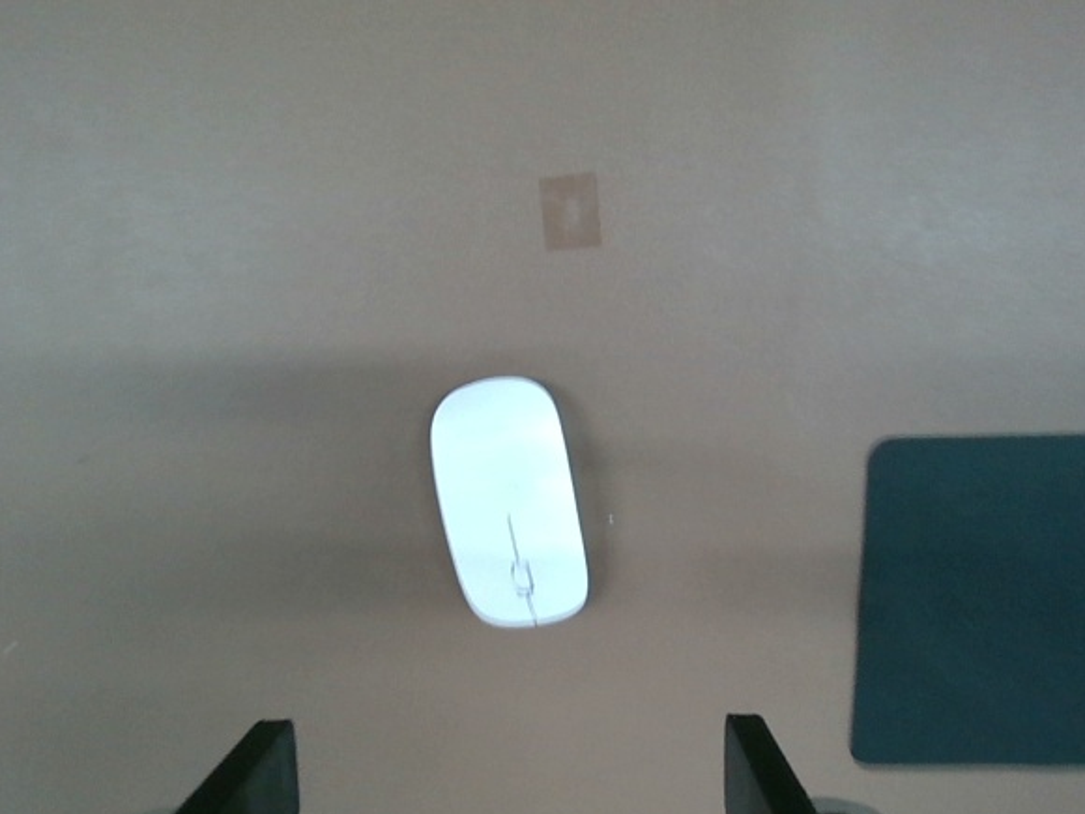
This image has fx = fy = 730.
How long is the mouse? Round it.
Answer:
Approx. 5 inches.
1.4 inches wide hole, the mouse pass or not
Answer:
No.
